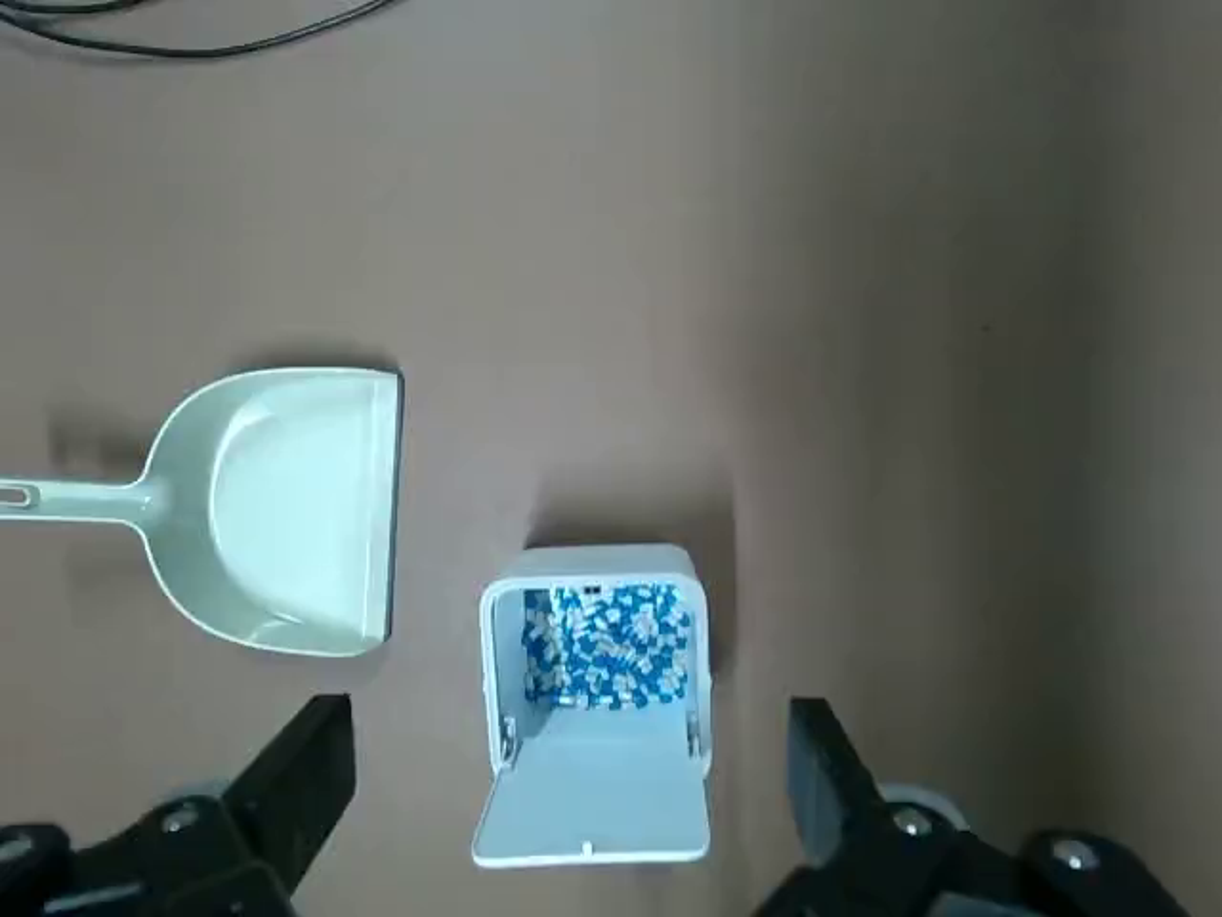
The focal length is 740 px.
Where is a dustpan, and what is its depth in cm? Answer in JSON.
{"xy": [287, 509], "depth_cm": 60.8}
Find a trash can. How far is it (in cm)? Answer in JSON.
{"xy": [592, 717], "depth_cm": 58.7}
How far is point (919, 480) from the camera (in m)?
0.584
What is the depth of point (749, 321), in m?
0.577
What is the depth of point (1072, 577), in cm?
58.6
